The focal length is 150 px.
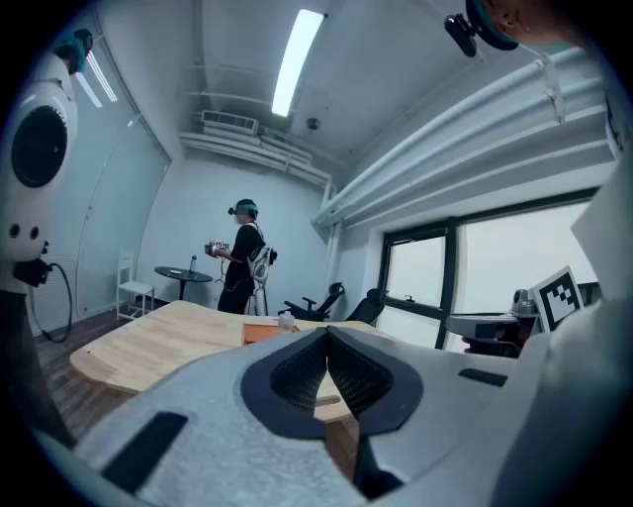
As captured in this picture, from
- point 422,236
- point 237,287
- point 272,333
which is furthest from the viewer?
point 422,236

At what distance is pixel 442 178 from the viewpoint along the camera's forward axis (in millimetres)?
1017

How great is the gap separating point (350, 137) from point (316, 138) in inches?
22.59

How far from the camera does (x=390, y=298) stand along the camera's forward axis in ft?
5.458

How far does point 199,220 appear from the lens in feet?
6.423

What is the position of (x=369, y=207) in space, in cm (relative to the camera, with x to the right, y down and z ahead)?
(63.4, -59.5, 182.4)

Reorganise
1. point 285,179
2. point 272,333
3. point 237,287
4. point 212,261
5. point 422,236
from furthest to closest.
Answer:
1. point 285,179
2. point 212,261
3. point 422,236
4. point 237,287
5. point 272,333

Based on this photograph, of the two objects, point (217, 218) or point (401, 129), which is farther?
point (217, 218)

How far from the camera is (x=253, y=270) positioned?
125.0 centimetres

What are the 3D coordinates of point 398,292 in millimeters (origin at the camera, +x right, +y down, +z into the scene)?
(928, 462, 1633)

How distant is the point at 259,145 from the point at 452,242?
2775 millimetres

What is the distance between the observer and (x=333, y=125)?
185.7 cm

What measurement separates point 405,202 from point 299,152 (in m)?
1.836

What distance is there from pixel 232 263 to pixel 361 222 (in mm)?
1740

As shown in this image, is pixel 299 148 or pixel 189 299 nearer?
pixel 189 299

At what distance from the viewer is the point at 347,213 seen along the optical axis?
6.589ft

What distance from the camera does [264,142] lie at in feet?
6.535

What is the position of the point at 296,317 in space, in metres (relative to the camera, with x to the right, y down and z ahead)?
(-0.296, 0.794, 1.770)

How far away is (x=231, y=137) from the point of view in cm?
172.5

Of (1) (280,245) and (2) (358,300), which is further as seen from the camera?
(1) (280,245)

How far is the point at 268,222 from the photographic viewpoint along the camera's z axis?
2407 millimetres

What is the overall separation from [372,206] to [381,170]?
0.696 metres

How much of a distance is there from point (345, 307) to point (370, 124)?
262.9cm
